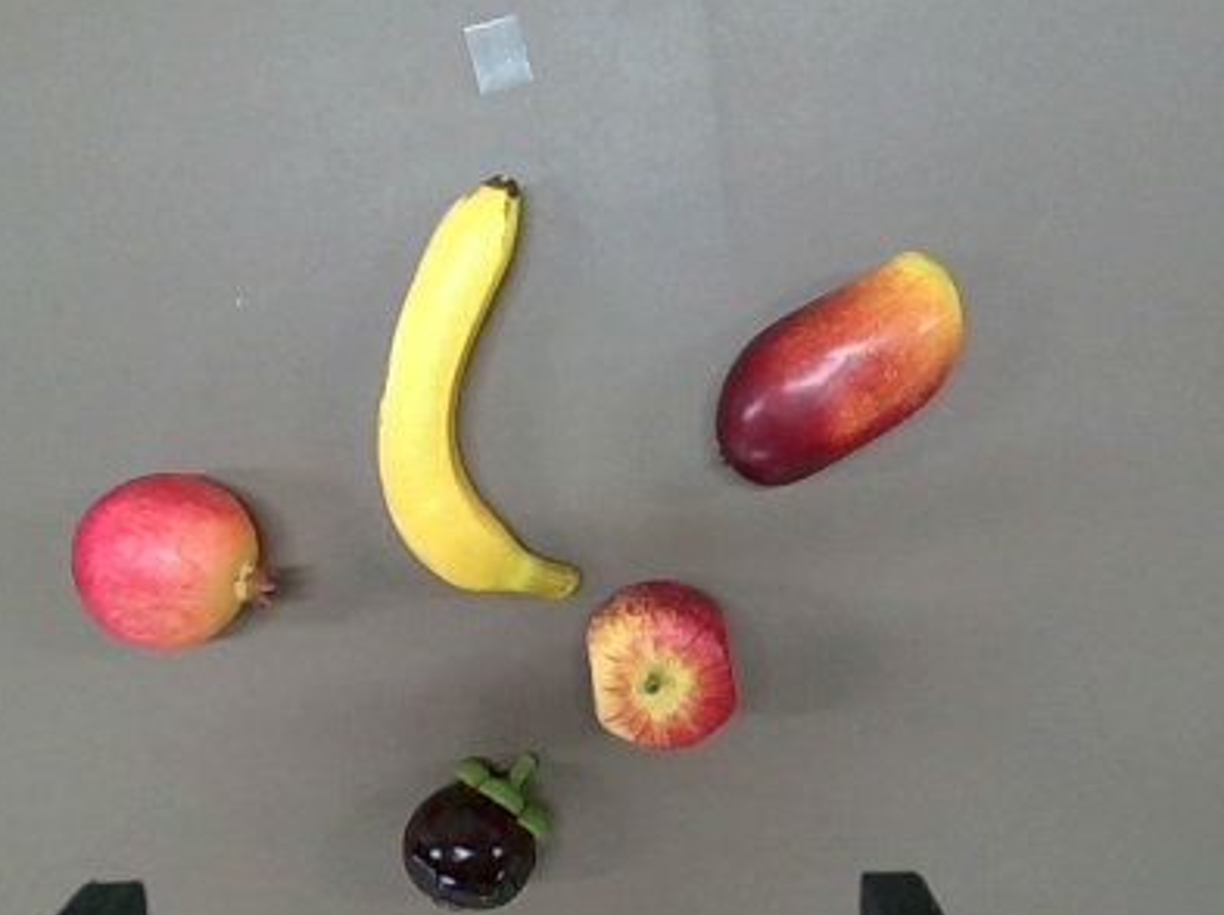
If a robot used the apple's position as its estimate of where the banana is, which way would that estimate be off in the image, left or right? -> right
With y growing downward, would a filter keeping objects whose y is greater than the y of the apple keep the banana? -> no
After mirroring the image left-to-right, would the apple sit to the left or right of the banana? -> left
